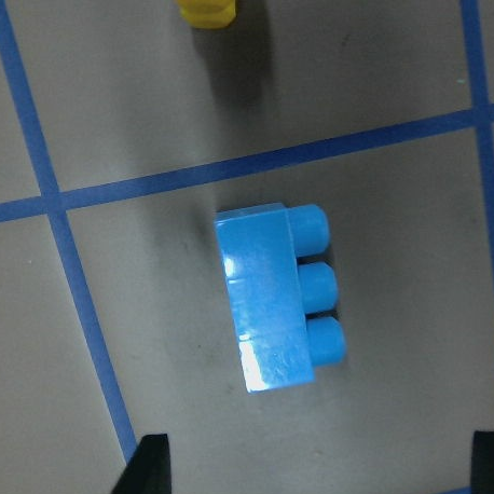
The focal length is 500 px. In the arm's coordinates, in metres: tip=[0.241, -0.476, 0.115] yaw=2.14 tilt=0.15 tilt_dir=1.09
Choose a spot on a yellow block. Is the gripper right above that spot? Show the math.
Yellow block: pixel (201, 18)
Going straight down, the gripper lands at: (296, 335)
Gap right in the image ≈ -0.042 m
Gap up in the image ≈ 0.150 m
Image right, in the arm's axes = (cos(yaw), sin(yaw)) = (cos(2.14), sin(2.14)) = (-0.539, 0.842)
Image up, in the arm's axes = (-sin(yaw), cos(yaw)) = (-0.842, -0.539)
Move = gap right * image right + gap up * image up = -0.042 * (-0.539, 0.842) + 0.150 * (-0.842, -0.539) = (-0.104, -0.116) m
Target = tip + move = (0.241, -0.476) + (-0.104, -0.116) = (0.137, -0.592) m
Distance to move = sqrt((-0.104)^2 + (-0.116)^2) = 0.156 m
Lined up (within 0.02 m)? 0.156 >= 0.02, so no
